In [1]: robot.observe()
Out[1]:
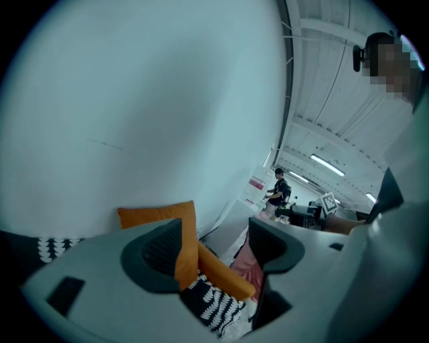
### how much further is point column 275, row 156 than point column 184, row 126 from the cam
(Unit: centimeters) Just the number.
388.1

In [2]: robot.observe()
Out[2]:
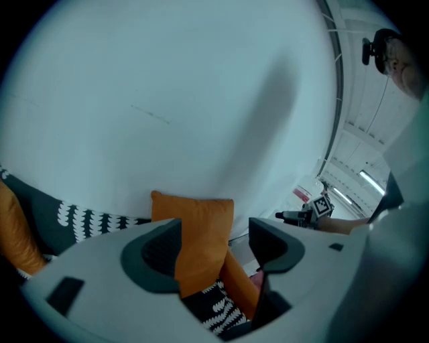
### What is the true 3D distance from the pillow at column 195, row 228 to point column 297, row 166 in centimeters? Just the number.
108.9

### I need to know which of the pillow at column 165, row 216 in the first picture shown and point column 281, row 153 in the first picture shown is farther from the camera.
point column 281, row 153 in the first picture shown

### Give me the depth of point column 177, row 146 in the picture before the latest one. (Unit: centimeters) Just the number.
35.5

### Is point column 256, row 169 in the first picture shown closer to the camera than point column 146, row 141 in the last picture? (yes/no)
no

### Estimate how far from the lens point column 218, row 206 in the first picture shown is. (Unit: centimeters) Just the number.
106.3

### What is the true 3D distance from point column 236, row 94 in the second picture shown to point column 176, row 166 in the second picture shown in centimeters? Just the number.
27.4

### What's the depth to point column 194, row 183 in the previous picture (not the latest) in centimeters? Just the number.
53.8

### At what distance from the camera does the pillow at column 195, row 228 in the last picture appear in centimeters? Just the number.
32.0

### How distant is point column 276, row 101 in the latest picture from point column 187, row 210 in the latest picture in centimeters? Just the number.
53.8

